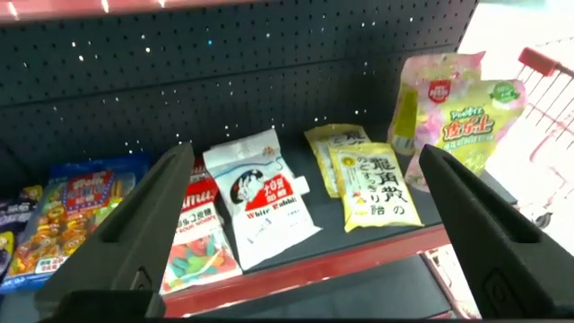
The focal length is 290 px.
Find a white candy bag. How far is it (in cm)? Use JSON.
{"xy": [246, 165], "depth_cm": 53.0}
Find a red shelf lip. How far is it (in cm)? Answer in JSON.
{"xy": [252, 286], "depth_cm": 45.4}
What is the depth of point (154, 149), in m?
0.596
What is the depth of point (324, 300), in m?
0.806
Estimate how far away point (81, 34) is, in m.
0.437
